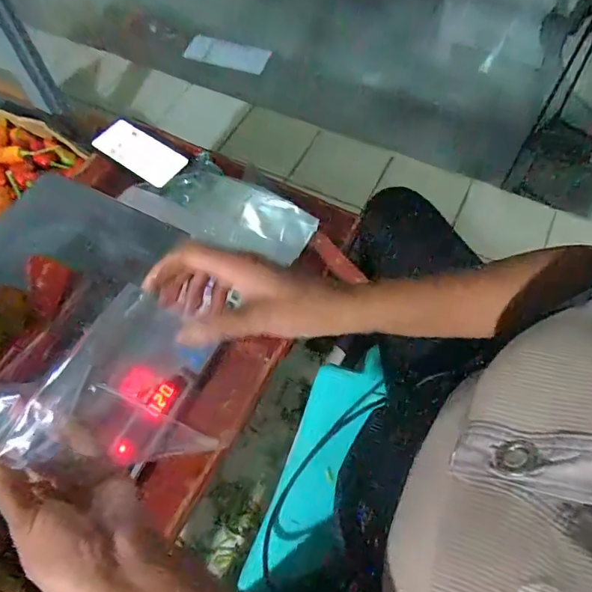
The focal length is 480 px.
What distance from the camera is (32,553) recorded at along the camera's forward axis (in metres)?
0.27

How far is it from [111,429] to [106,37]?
0.91 m

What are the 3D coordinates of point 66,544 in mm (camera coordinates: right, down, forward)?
(-127, 137, 268)

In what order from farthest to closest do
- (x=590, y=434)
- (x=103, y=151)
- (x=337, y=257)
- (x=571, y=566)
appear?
(x=103, y=151) → (x=337, y=257) → (x=590, y=434) → (x=571, y=566)

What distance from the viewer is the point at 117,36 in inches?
39.93

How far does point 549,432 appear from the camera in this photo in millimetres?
229

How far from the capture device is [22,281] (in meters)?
0.52

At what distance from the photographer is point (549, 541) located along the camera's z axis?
0.660 ft

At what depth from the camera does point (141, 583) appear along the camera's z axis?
0.870ft

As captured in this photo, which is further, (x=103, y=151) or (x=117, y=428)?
(x=103, y=151)

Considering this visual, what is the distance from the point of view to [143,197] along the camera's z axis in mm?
713

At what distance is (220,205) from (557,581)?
60.2 centimetres

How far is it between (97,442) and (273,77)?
28.44 inches

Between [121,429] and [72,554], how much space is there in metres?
0.26

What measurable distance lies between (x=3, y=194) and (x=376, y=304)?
2.831 feet

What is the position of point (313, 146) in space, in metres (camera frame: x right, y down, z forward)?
(0.041, -0.352, 1.108)

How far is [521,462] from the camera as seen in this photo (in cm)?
22.9

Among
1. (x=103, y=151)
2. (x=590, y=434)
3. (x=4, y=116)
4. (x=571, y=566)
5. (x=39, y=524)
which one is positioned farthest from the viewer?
(x=4, y=116)

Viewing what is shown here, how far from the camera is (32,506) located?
0.28m

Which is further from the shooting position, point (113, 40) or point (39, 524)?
point (113, 40)

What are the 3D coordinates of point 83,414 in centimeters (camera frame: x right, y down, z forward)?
(-22.2, 12.3, 50.3)

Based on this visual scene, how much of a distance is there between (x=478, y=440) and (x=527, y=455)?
0.103 ft

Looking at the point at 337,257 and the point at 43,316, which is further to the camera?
the point at 337,257
